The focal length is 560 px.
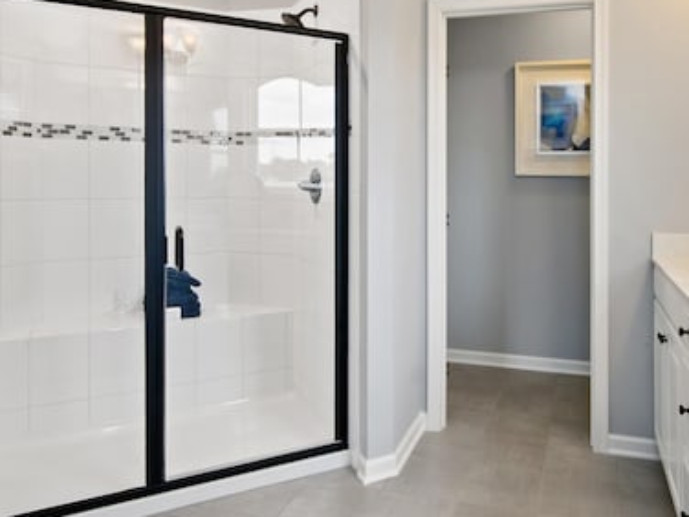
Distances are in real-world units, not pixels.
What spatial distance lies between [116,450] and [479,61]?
2943 millimetres

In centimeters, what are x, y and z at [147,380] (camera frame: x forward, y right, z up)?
(228, -72, -46)

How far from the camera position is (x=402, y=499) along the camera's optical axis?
2.16 meters

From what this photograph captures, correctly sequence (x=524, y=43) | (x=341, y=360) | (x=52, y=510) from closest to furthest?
(x=52, y=510) < (x=341, y=360) < (x=524, y=43)

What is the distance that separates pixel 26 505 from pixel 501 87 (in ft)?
10.4

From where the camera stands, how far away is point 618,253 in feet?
7.77

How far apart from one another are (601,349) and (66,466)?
227cm

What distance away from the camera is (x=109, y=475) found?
7.64 ft

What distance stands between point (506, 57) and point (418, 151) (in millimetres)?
1352

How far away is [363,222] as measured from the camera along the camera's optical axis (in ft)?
7.75

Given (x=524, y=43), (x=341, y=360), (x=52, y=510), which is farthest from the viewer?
(x=524, y=43)

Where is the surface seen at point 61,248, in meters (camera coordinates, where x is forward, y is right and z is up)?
(2.90, -1.29, 0.05)

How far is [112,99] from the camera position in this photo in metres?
2.91

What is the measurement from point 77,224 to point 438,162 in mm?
1719

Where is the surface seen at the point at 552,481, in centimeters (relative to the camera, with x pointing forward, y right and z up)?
(220, 85, -91)

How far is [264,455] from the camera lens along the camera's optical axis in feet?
7.93

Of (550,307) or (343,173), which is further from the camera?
(550,307)

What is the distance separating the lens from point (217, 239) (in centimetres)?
312

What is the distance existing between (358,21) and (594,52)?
41.3 inches

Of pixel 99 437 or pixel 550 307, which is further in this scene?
pixel 550 307

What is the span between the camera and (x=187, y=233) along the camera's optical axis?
120 inches

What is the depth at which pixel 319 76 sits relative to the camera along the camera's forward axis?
103 inches

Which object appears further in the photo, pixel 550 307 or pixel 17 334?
pixel 550 307
